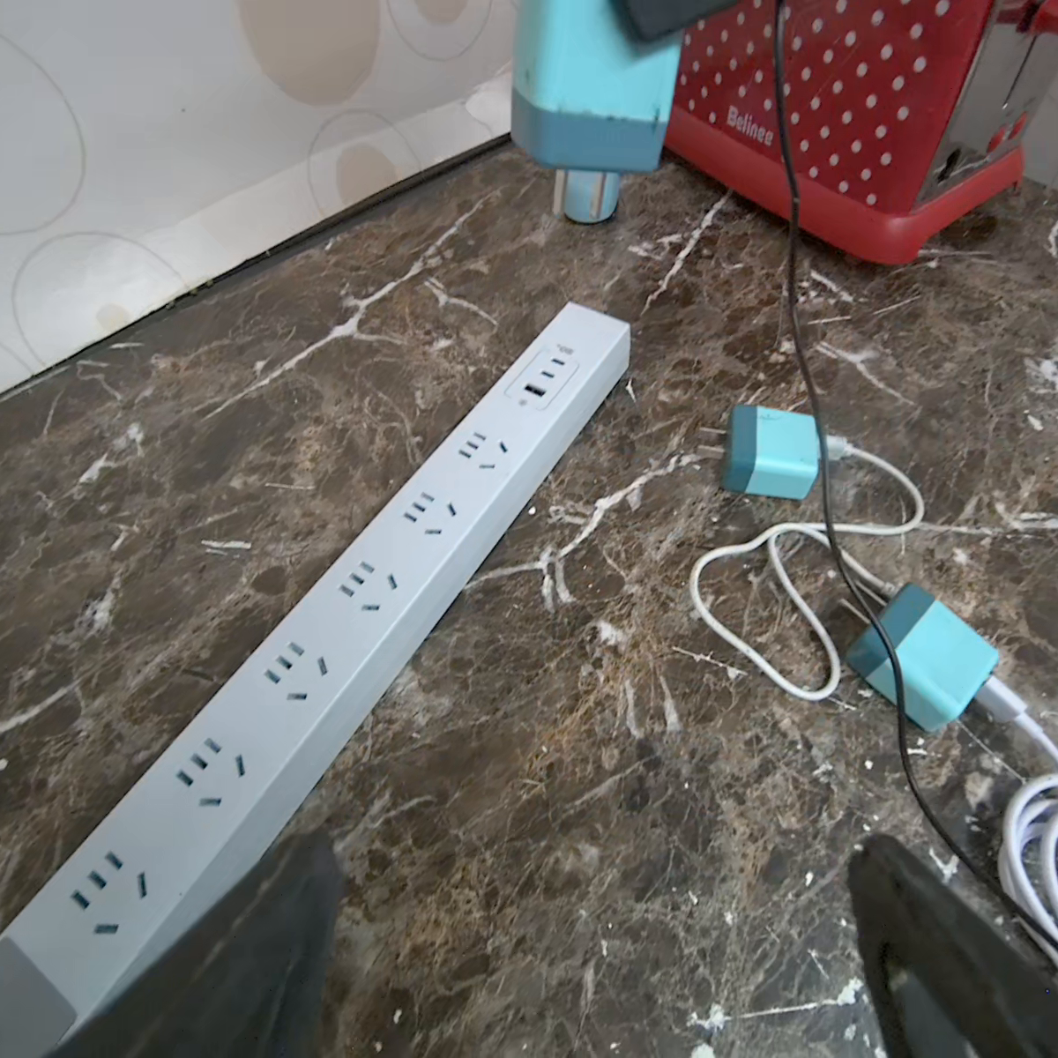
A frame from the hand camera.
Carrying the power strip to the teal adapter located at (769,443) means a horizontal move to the right in the frame.
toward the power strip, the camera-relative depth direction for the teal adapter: closer
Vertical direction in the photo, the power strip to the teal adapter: up.
